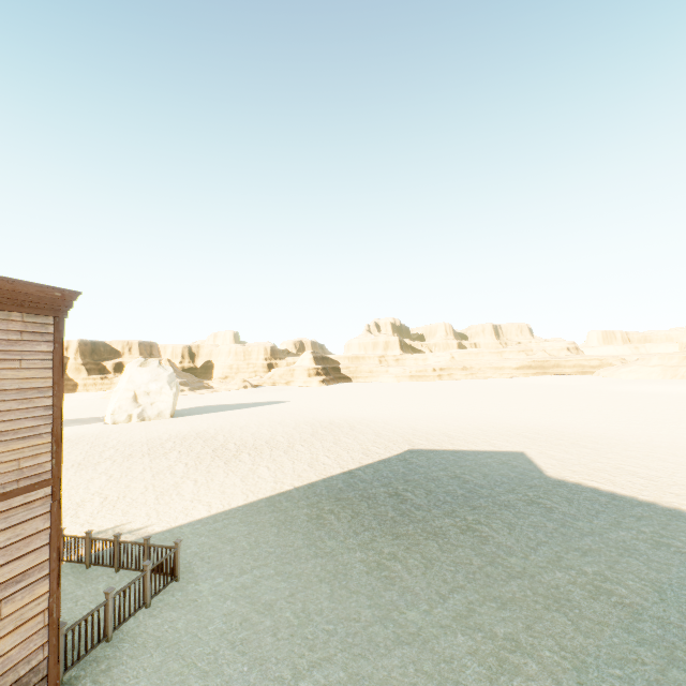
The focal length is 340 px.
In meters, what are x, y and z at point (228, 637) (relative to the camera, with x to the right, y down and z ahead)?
(-2.36, 6.10, 7.11)

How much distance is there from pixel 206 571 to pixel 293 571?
2411mm

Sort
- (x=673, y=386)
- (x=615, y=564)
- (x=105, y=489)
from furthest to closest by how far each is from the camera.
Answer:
(x=673, y=386) > (x=105, y=489) > (x=615, y=564)

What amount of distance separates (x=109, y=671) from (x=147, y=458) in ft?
57.8

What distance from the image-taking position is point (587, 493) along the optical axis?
1385 centimetres

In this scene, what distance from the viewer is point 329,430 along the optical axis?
29.1 m

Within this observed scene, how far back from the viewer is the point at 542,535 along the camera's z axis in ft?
35.2

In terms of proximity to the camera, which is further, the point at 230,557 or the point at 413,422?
the point at 413,422

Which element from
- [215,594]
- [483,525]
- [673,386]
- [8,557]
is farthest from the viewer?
[673,386]

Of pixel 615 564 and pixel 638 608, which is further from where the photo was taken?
pixel 615 564

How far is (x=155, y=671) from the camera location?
6.36m

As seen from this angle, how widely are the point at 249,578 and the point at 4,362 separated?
750 centimetres

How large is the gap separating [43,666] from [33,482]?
3.11m

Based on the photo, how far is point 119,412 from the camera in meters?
37.4

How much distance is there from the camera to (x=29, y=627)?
18.5 ft

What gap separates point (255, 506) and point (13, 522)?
919 cm

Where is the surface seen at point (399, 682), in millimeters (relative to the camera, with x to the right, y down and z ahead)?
(980, 5907, 5973)

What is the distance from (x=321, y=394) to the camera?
209 feet

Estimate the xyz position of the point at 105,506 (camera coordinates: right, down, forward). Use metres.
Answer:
(-9.89, 6.81, 14.28)

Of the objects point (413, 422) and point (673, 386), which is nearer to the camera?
point (413, 422)

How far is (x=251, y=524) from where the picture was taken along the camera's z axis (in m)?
12.2

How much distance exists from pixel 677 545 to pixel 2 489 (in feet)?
52.8

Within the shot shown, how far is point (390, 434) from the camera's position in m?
26.5
